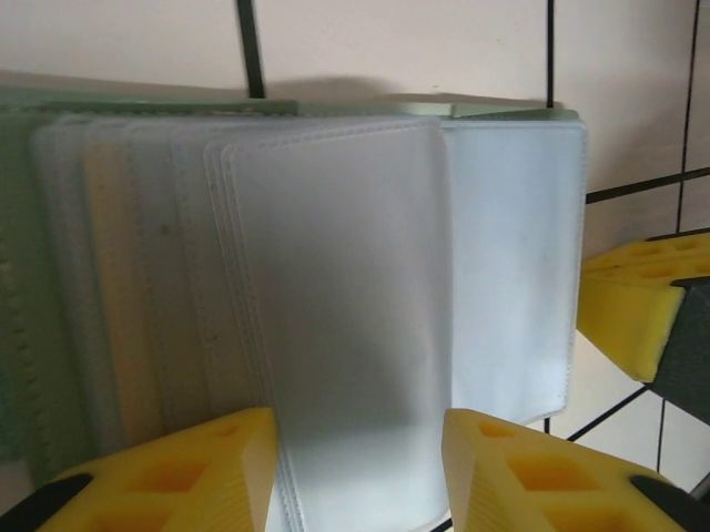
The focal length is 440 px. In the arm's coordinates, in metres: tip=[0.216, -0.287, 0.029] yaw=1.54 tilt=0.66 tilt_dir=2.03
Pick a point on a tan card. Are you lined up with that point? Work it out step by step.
Tan card: pixel (111, 299)
Going straight down, the gripper lands at: (348, 420)
Offset right in the image ≈ -0.043 m
Offset up in the image ≈ 0.031 m
Image right, in the arm's axes = (cos(yaw), sin(yaw)) = (cos(1.54), sin(1.54)) = (0.031, 1.000)
Image up, in the arm's axes = (-sin(yaw), cos(yaw)) = (-1.000, 0.031)
Move = offset right · image right + offset up · image up = -0.043 · (0.031, 1.000) + 0.031 · (-1.000, 0.031) = (-0.032, -0.042) m
New position = tip + move = (0.216, -0.287) + (-0.032, -0.042) = (0.184, -0.329) m
Length of the move = √((-0.032)² + (-0.042)²) = 0.053 m
Lined up (within 0.02 m)? 0.053 ≥ 0.02, so no
